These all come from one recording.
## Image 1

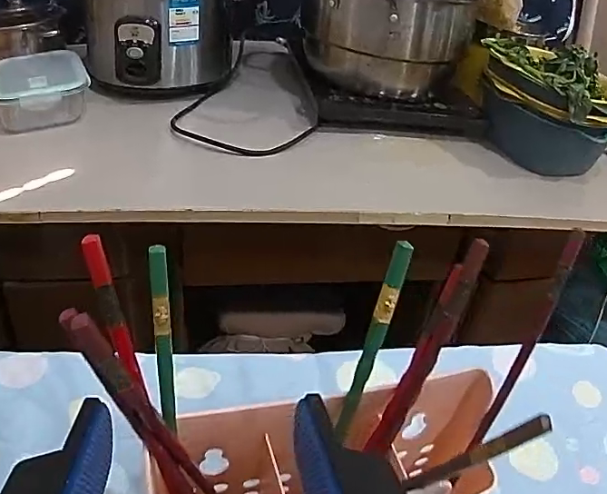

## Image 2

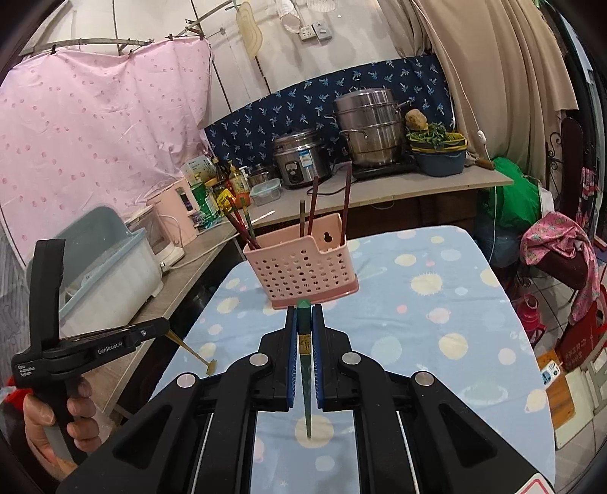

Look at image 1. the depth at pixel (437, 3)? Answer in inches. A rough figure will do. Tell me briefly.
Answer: Close to 28 inches.
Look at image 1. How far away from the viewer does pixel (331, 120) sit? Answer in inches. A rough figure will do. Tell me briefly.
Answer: 32 inches.
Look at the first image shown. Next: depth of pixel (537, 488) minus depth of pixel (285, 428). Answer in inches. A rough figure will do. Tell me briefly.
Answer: 4 inches, approximately.
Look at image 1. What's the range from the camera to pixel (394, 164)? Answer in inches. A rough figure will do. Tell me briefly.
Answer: That's 29 inches.
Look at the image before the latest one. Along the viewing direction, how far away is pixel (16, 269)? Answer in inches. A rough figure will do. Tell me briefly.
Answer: Approximately 29 inches.
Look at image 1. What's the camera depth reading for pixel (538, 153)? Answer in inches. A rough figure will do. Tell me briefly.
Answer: About 30 inches.
